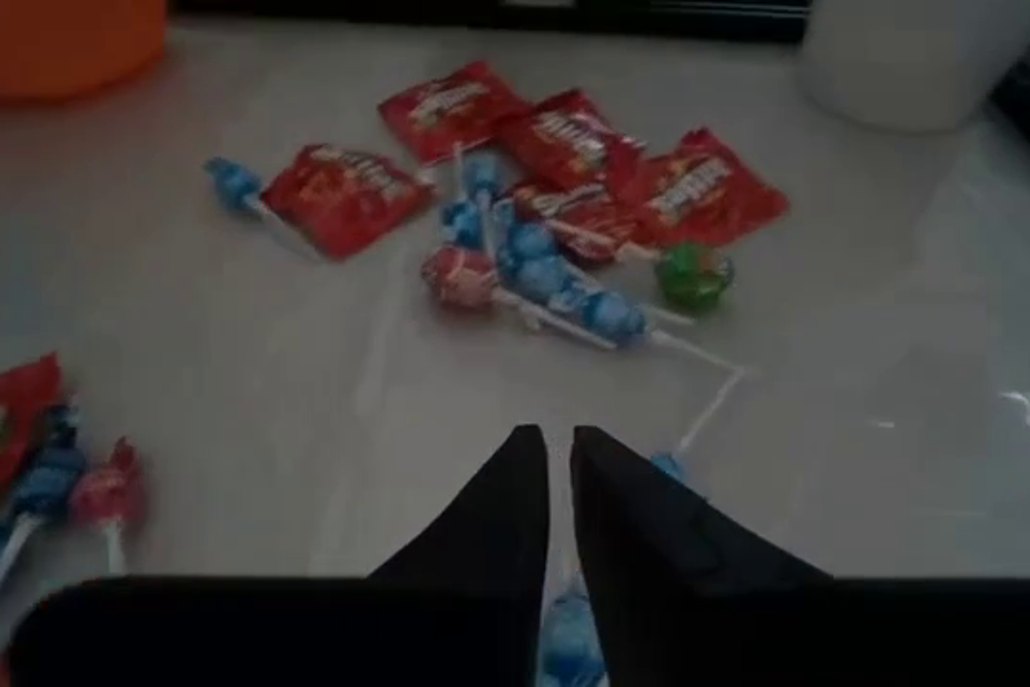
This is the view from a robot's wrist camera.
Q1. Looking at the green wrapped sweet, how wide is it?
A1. 1.2 in

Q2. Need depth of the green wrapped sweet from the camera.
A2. 10.4 in

